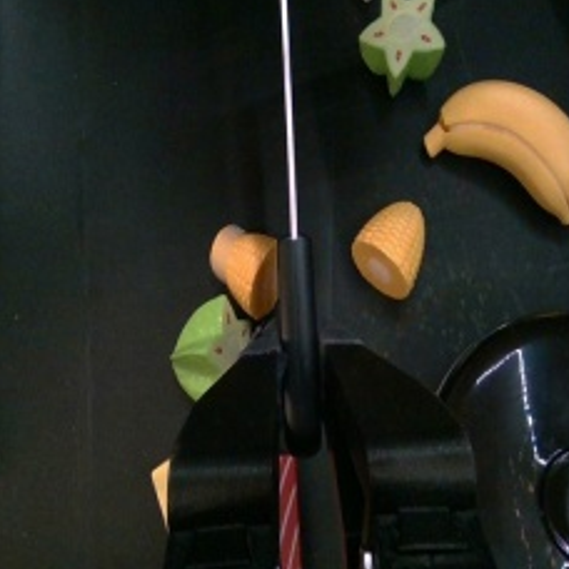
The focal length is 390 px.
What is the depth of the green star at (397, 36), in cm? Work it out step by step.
Real span ≈ 4.5 cm
Endpoints: (372, 22), (440, 60)
Span in the image = √((440 − 372)² + (60 − 22)²) = 78 px
Depth = focal length × real span ÷ span in the image = 390 × 4.5 ÷ 78 = 22.5 cm
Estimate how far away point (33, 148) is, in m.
0.31
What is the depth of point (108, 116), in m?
0.30
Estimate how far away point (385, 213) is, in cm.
22.2
